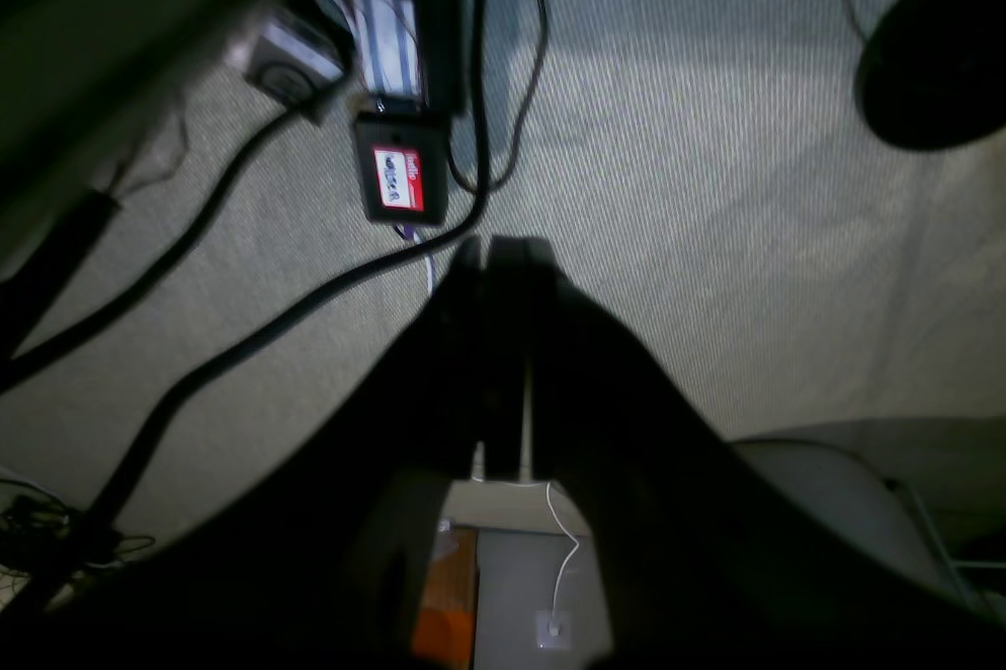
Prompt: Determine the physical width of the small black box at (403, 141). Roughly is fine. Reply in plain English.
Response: Best guess: 10cm.

